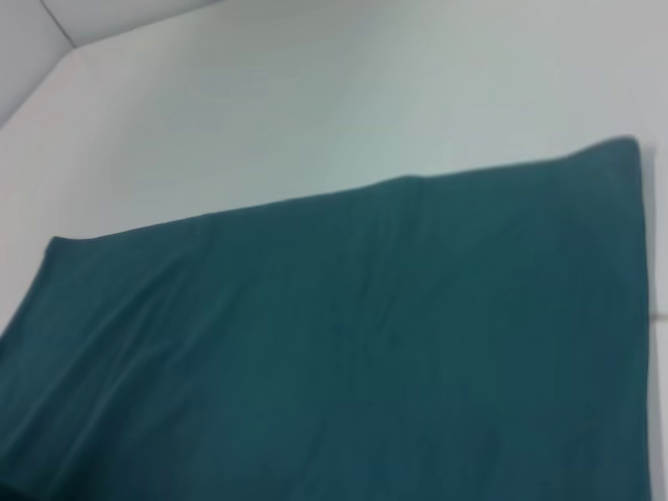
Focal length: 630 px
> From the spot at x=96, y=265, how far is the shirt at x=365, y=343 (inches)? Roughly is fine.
I'd say 12 in.
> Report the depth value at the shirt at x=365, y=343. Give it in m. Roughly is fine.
About 0.40 m.
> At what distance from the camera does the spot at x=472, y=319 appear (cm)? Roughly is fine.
I'd estimate 38 cm.
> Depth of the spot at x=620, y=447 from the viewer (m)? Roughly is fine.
About 0.30 m from the camera.
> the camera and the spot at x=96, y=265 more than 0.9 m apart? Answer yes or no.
no
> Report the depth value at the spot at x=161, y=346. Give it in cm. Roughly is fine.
Around 47 cm.
